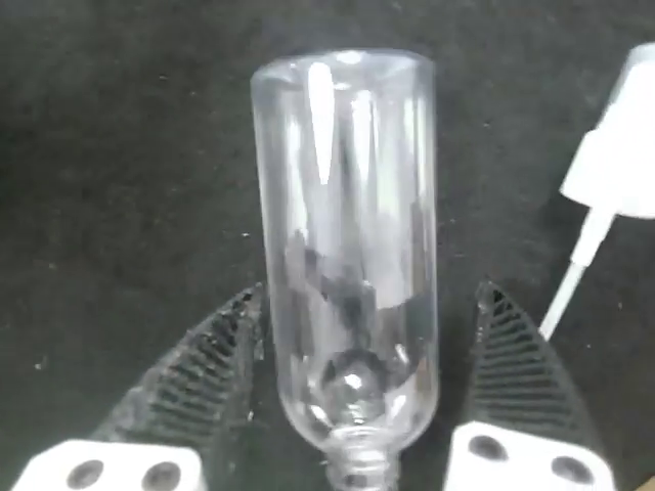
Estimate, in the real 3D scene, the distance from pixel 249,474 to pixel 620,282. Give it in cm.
About 12.8 centimeters, straight-line.
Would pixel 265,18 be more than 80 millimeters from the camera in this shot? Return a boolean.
True
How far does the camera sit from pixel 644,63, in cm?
Around 12.4 centimeters.
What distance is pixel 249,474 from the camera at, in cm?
Looks like 15.0 centimeters.
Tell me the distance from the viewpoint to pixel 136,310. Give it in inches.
Looks like 5.6 inches.
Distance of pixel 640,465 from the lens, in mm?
146 millimeters from the camera.
